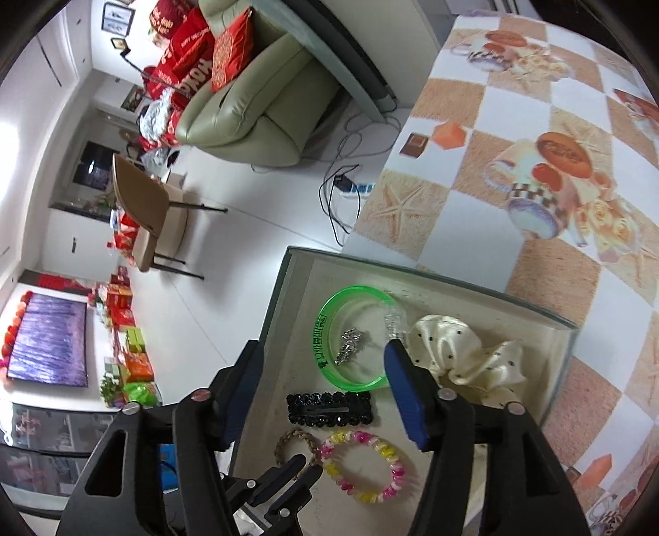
The point at x=347, y=483 has a depth from the camera of 0.159 m.
Looking through the camera, the point at x=243, y=281 is about 1.213 m away.
The point at x=347, y=483 and the point at x=192, y=377 sit about 1.607 m from each other.
